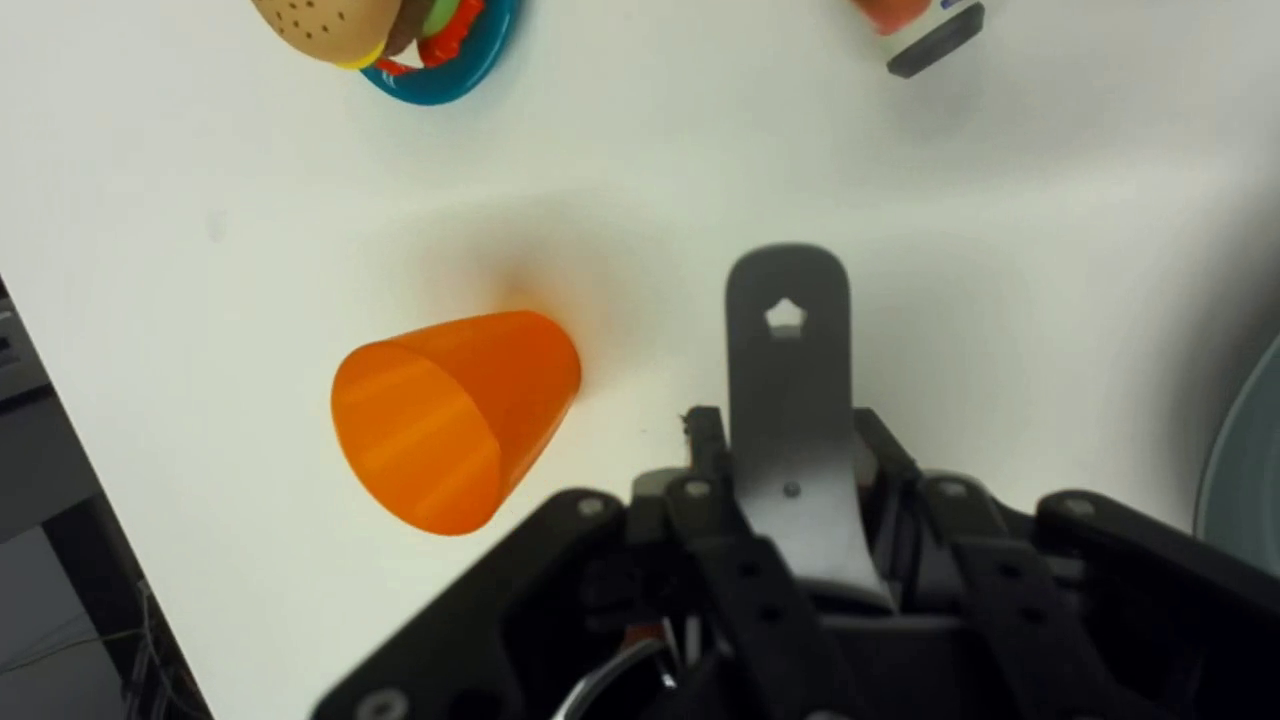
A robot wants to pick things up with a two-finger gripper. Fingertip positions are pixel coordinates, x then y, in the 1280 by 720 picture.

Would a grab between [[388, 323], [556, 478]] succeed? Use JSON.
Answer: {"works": true}

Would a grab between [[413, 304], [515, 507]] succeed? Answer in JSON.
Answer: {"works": true}

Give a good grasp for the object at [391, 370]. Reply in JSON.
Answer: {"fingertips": [[396, 314], [529, 502]]}

